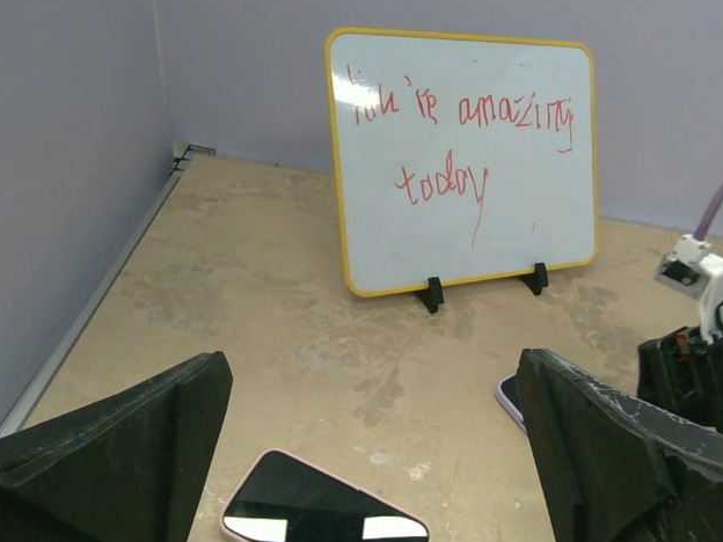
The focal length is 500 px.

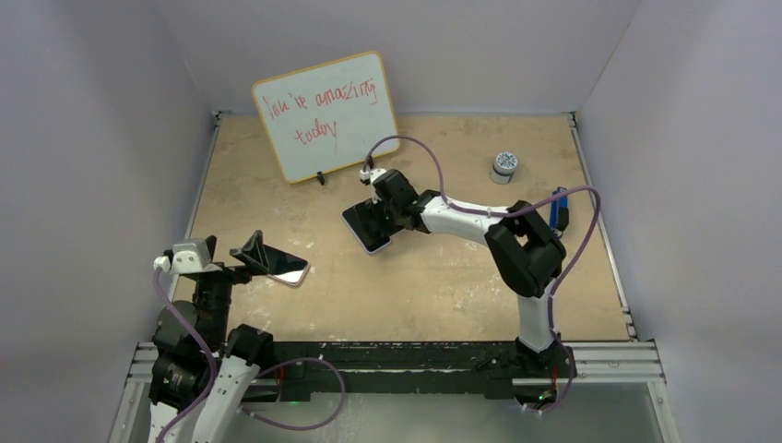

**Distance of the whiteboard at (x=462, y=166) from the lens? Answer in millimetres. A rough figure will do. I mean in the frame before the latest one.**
561 mm

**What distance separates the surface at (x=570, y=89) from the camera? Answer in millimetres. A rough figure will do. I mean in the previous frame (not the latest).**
595 mm

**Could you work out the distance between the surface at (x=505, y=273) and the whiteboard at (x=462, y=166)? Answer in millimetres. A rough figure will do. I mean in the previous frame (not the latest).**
140 mm

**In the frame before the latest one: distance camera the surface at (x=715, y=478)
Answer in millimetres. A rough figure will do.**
56 mm

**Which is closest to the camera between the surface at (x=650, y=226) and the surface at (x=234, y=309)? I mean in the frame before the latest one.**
the surface at (x=234, y=309)

